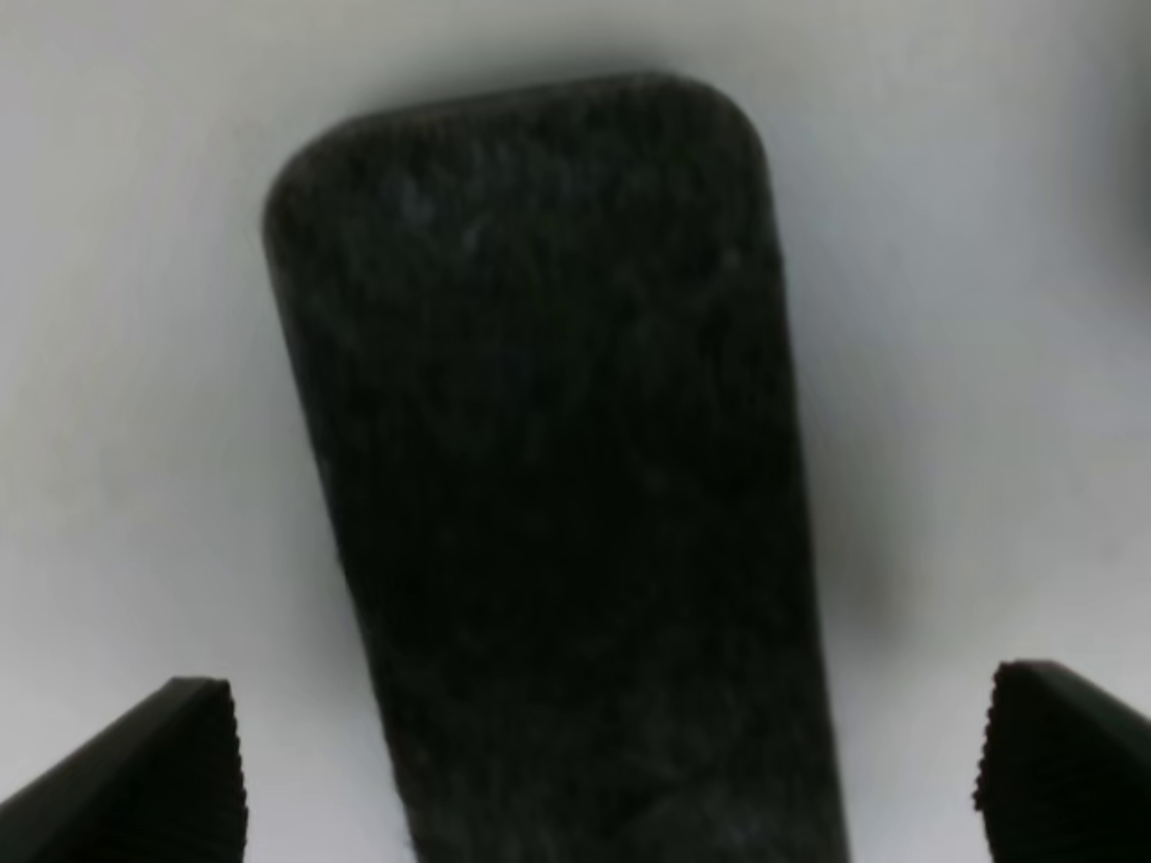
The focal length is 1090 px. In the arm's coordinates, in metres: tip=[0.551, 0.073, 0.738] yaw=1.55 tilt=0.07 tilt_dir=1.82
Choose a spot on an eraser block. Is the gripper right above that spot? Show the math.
Eraser block: pixel (558, 470)
Where the gripper would land: (612, 688)
Gap right in the image: about -0.007 m
Gap up in the image: about 0.027 m
Image right, in the arm's axes = (cos(yaw), sin(yaw)) = (cos(1.55), sin(1.55)) = (0.021, 1.000)
Image up, in the arm's axes = (-sin(yaw), cos(yaw)) = (-1.000, 0.021)
Move = gap right * image right + gap up * image up = -0.007 * (0.021, 1.000) + 0.027 * (-1.000, 0.021) = (-0.027, -0.006) m
Target = tip + move = (0.551, 0.073) + (-0.027, -0.006) = (0.524, 0.067) m
Distance to move = sqrt((-0.027)^2 + (-0.006)^2) = 0.028 m
Lined up (within 0.02 m)? 0.028 >= 0.02, so no
